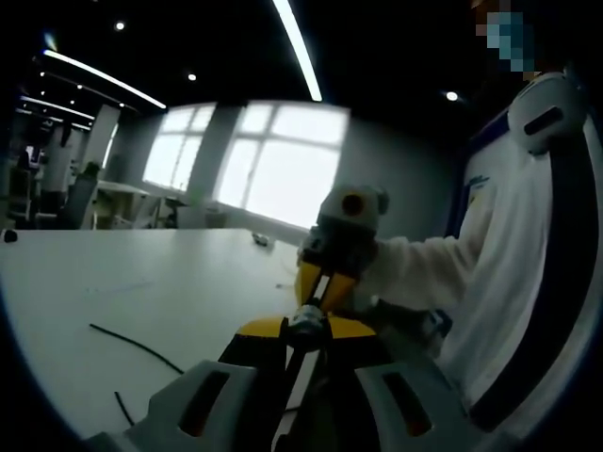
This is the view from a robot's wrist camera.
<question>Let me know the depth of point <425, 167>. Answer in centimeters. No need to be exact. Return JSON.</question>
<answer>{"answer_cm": 214}</answer>
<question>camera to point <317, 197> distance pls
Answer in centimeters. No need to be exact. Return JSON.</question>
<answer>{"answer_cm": 250}</answer>
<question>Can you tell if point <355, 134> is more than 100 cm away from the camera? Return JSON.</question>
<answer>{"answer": true}</answer>
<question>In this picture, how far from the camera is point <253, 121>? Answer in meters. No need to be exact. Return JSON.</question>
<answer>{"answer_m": 2.66}</answer>
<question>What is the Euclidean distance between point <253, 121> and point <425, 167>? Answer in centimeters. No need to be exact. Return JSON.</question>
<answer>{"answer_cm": 252}</answer>
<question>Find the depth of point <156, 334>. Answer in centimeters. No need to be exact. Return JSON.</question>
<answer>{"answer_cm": 32}</answer>
